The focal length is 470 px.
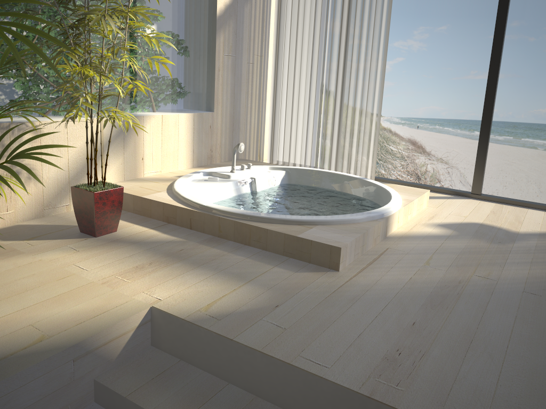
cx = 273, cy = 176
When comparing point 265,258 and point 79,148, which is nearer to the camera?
point 265,258

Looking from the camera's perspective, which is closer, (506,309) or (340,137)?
(506,309)

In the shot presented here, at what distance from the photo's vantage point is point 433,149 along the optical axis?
45.1 ft

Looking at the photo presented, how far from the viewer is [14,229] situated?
2.66 meters

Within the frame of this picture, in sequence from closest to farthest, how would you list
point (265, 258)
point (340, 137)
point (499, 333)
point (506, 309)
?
point (499, 333) → point (506, 309) → point (265, 258) → point (340, 137)

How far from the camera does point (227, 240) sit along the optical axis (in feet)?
8.73

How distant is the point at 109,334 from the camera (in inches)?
67.5

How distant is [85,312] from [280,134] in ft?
10.7

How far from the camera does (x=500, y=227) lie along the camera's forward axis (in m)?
3.20

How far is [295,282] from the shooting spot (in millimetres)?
2168

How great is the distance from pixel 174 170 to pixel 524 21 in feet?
39.4

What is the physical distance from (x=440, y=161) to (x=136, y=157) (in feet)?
38.8

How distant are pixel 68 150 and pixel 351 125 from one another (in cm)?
250

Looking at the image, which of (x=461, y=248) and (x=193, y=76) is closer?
(x=461, y=248)

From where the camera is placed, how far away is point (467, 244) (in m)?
2.83

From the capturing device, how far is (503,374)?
61.3 inches

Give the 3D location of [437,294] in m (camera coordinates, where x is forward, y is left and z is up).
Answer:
(2.13, -0.74, -0.53)

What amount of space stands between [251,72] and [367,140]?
1.28m

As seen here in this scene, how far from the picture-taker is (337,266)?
2.32 meters

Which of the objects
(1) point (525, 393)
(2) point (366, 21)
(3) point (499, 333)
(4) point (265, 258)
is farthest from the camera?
(2) point (366, 21)

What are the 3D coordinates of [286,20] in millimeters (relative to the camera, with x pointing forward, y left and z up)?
(4575, -127, 1511)

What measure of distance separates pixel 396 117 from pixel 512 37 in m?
3.61

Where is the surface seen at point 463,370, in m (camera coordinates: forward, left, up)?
(1.56, -0.63, -0.65)
